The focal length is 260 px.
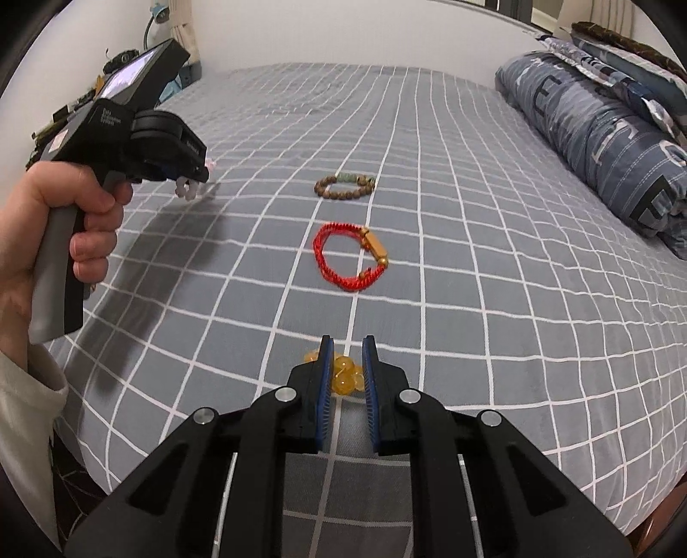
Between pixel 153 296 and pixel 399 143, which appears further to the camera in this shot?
pixel 399 143

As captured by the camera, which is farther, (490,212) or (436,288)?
(490,212)

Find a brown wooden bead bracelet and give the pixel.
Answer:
(343, 185)

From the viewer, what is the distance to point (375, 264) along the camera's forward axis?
205 mm

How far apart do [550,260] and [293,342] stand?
10.22 inches

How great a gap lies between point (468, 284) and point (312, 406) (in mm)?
169

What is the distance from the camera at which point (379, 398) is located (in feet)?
0.241

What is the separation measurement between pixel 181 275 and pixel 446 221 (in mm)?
252

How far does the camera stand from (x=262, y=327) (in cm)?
16.8

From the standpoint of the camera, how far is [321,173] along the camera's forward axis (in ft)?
0.986

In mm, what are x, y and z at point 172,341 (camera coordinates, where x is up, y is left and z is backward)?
(-44, 128, -157)

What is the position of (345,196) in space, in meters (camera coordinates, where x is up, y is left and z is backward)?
(0.084, 0.005, -0.259)

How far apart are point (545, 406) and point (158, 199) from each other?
45.1cm

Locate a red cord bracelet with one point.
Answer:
(350,257)

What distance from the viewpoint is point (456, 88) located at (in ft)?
2.363

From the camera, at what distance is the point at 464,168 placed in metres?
0.346

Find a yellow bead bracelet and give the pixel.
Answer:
[343,373]

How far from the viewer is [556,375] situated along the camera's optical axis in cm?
14.5

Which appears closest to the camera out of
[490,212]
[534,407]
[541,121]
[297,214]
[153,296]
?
[534,407]

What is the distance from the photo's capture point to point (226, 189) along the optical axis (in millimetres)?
275

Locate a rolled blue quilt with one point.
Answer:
[601,141]
